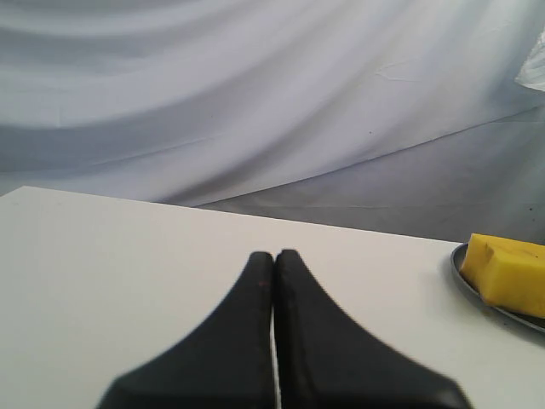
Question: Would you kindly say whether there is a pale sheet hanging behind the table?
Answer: Yes, there is

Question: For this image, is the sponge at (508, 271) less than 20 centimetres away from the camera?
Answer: no

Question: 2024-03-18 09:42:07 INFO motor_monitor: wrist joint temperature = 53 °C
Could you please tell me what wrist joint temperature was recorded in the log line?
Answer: The recorded wrist joint temperature was 53 °C.

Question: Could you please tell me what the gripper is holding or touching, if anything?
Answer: Nothing

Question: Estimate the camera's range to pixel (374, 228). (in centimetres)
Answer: approx. 132.2 centimetres

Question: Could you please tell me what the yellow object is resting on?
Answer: A dark, round dish

